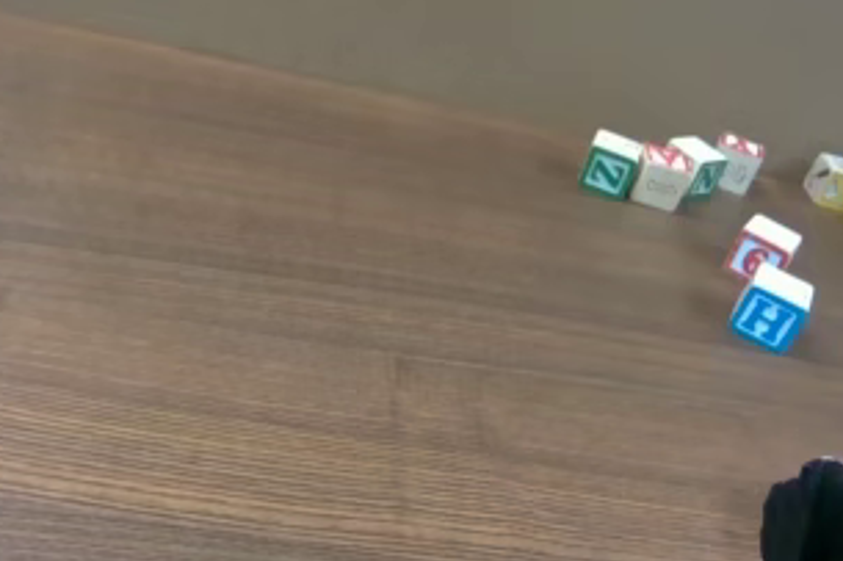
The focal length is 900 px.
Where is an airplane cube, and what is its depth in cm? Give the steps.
Location: (772, 313)
Opposite edges: (757, 340), (789, 275)
Size in pixels = sqrt((789 - 757)^2 + (340 - 275)^2) = 72 px
Actual size: about 3.8 cm
Distance = focal length * actual size / size in pixels = 900 * 3.8 / 72 = 47.5 cm
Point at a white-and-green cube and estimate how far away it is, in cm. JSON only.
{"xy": [612, 164], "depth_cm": 56.7}
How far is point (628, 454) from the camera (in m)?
0.369
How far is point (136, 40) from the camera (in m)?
0.597
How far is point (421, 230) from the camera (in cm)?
48.0
